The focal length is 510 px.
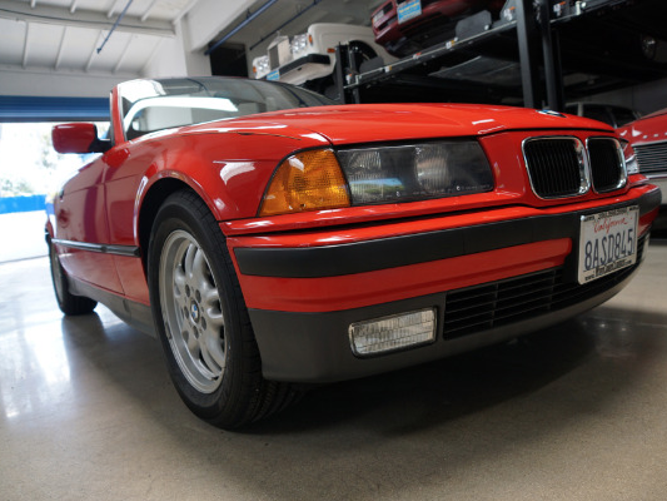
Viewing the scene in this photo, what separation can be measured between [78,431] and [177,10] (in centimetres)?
958

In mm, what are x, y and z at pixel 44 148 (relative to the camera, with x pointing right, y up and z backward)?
(-6258, 2209, -11129)

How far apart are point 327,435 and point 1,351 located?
2228 mm

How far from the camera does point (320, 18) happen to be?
30.5 feet

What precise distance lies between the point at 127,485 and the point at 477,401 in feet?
3.01

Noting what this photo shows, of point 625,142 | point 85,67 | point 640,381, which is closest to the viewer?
point 640,381

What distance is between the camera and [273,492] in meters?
1.09

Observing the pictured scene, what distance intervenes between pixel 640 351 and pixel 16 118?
11823 mm

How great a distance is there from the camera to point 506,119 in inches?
52.8

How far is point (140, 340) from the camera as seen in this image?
258 cm

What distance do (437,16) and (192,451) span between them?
3.98 m

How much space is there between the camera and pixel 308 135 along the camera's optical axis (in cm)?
115

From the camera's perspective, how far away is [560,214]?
1249 mm

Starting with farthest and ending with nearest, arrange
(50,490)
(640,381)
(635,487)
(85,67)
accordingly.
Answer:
(85,67)
(640,381)
(50,490)
(635,487)

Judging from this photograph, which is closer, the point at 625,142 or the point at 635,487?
the point at 635,487

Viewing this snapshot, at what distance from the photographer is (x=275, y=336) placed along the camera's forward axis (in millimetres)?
1122

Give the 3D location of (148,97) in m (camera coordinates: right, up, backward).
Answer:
(-0.77, 0.64, -2.12)

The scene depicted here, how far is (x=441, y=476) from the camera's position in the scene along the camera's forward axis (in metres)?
1.07

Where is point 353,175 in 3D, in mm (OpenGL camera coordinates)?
(45, 166, -1129)

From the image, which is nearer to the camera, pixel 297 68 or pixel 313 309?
pixel 313 309

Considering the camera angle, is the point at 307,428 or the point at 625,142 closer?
the point at 307,428

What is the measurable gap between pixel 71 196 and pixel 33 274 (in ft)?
17.8

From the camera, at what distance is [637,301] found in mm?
2244
